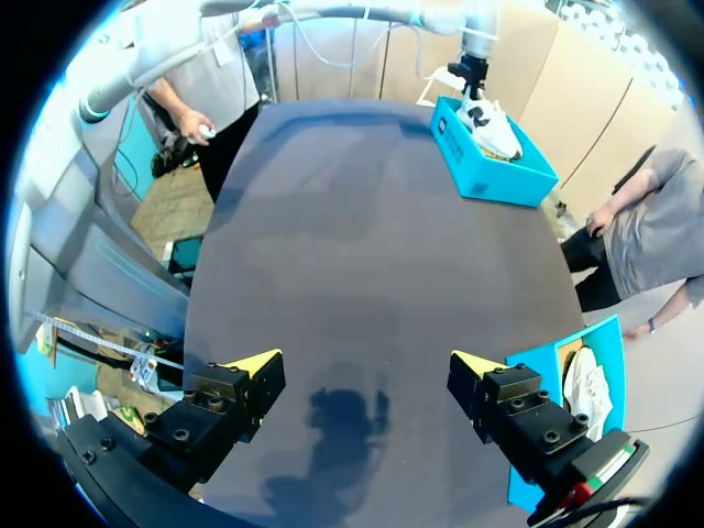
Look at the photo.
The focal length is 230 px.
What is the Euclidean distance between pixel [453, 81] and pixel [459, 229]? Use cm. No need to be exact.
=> 175 cm
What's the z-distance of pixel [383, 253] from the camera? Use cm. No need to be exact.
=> 46 cm
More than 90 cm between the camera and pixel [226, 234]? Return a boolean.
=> false
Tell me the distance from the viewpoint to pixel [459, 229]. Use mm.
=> 508 mm
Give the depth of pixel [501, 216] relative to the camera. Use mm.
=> 545 mm
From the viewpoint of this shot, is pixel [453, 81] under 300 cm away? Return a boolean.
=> true
